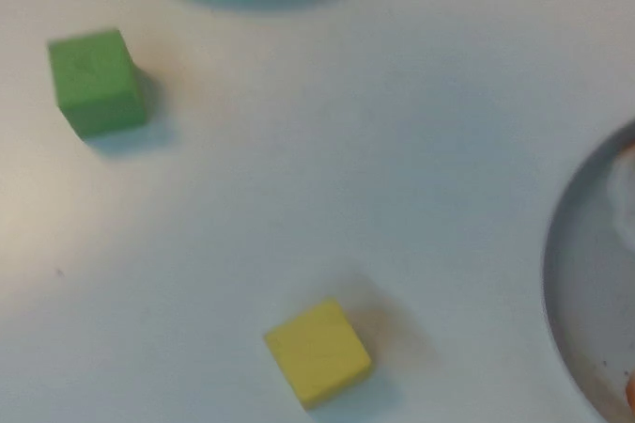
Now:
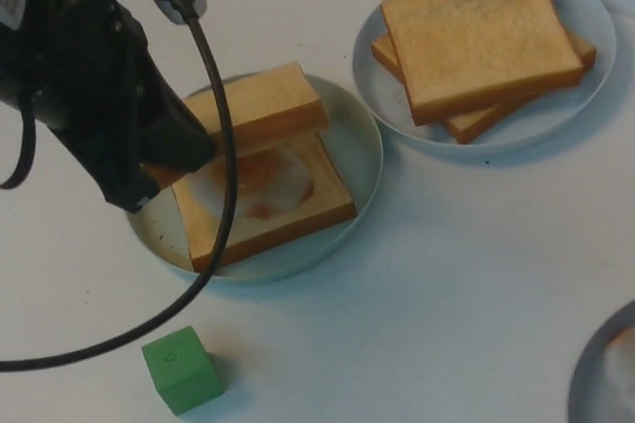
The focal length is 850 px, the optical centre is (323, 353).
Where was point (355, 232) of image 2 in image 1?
out of view
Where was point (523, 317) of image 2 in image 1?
[530, 102]
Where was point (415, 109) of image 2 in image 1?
out of view
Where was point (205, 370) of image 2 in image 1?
[126, 92]
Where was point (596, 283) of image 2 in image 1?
[630, 75]
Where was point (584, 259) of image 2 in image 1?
[623, 40]
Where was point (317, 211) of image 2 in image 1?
out of view
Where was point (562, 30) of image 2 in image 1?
out of view
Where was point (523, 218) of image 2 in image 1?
out of view
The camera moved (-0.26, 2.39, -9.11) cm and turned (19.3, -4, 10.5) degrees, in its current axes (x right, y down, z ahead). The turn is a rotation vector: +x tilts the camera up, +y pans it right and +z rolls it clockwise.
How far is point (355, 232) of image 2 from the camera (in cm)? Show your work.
Same point in image 1: out of view, so can't triangulate
Depth by eye ≈ 58.2 cm
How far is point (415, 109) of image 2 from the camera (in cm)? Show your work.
Same point in image 1: out of view, so can't triangulate
Depth by eye ≈ 58.0 cm
